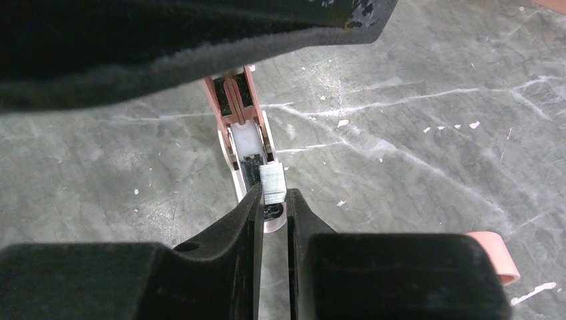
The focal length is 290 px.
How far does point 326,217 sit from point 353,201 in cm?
1.9

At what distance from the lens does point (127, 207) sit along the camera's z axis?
0.169m

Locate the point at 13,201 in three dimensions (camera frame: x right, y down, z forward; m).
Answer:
(-0.163, 0.025, 0.169)

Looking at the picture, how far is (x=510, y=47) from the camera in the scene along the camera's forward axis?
188 millimetres

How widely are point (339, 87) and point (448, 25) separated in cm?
8.6

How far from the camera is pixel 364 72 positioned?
18.4cm

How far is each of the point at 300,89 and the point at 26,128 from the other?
17.0 cm

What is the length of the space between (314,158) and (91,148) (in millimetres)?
136

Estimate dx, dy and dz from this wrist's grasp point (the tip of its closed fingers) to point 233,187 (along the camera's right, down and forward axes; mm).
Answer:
(-26, -1, 22)

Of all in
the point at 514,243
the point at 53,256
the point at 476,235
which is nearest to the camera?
the point at 53,256

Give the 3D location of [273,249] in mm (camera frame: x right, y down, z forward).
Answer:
(-9, 52, 167)

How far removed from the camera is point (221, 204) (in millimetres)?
170

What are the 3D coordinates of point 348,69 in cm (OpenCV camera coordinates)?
(3.8, -5.7, 18.4)

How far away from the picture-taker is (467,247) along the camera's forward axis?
0.109 feet

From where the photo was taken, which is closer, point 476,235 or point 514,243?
point 476,235

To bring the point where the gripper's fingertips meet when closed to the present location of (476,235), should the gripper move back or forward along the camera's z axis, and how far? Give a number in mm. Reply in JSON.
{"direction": "back", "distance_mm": 44}

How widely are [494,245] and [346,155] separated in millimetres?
89

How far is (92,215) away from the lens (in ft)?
0.553

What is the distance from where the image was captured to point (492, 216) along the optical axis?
0.561 ft

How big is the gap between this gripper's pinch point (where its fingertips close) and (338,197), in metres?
0.042

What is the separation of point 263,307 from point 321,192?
72 mm

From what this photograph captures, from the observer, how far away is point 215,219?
169mm

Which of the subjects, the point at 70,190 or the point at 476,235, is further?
the point at 70,190

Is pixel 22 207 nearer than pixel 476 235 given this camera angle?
No

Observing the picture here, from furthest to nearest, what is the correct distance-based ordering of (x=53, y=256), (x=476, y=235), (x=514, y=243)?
(x=514, y=243)
(x=476, y=235)
(x=53, y=256)

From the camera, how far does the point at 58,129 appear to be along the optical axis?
0.578ft

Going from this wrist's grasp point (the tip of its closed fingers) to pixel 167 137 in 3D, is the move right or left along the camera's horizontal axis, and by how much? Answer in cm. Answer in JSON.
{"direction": "left", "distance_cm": 6.8}
